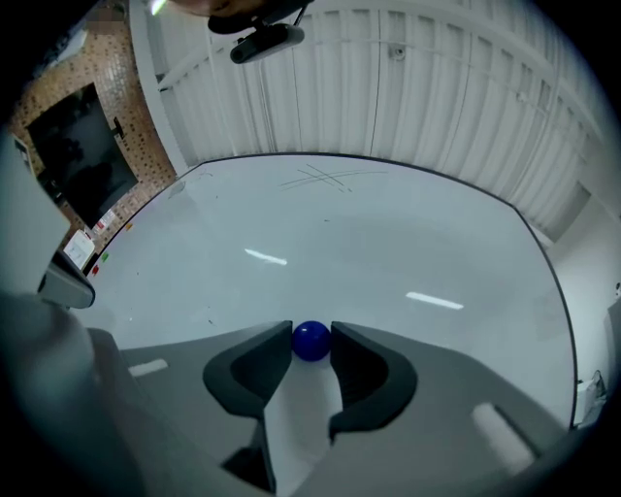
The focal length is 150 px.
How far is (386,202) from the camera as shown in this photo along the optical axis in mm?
203

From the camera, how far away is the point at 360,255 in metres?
0.144

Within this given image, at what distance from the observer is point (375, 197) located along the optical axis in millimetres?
212

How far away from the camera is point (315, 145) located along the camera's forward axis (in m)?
1.344

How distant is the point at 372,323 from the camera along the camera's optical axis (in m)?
0.101

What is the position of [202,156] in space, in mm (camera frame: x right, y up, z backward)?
(-1660, 1374, -1718)

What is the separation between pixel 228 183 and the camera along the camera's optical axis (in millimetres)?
298

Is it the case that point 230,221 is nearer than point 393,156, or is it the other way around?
point 230,221

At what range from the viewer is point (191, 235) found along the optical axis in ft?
0.620

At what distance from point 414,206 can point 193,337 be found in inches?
12.41

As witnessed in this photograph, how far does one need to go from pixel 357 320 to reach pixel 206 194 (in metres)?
0.367

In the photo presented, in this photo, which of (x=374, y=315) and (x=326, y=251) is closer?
(x=374, y=315)

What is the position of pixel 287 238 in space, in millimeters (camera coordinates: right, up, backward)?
(-27, 10, -167)

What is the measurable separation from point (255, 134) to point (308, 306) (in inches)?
76.36

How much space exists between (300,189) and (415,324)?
9.44 inches

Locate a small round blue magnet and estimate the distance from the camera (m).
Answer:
(311, 341), 0.097 m

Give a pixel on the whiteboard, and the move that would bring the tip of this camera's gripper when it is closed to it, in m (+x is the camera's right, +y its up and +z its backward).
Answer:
(370, 252), offset (0.068, 0.047, -0.039)

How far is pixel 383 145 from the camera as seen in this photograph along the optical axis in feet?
3.796
